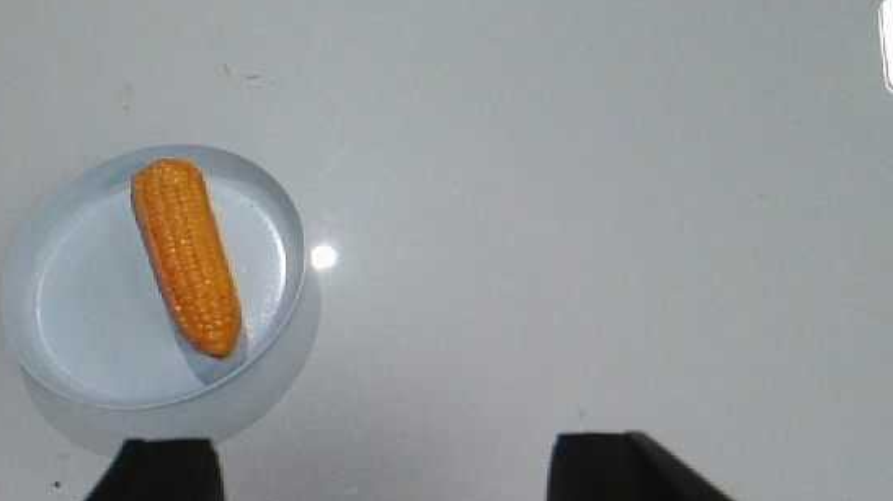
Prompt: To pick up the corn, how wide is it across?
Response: roughly 4.0 centimeters

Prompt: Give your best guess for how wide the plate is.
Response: roughly 18.3 centimeters

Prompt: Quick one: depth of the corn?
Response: roughly 47.7 centimeters

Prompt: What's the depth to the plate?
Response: roughly 48.6 centimeters

